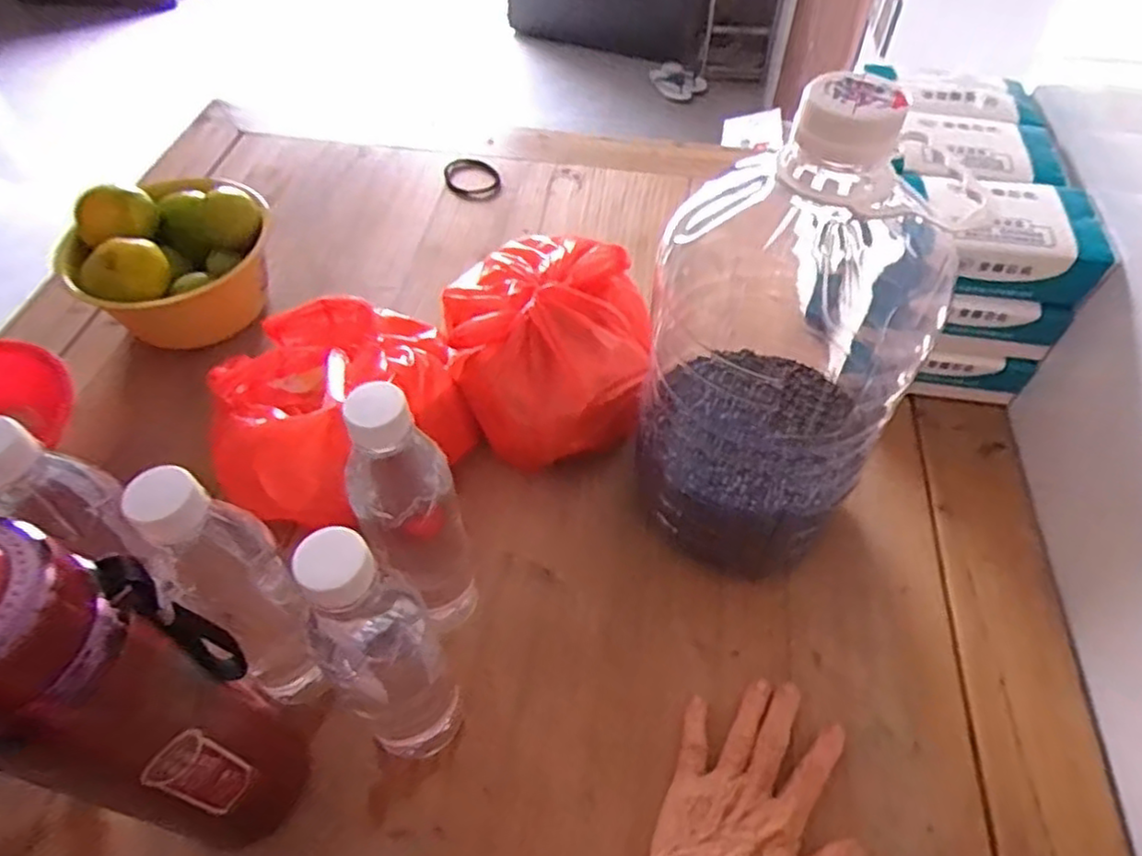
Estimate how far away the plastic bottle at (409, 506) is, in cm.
45.4
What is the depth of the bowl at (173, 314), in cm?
71.3
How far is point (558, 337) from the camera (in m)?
0.58
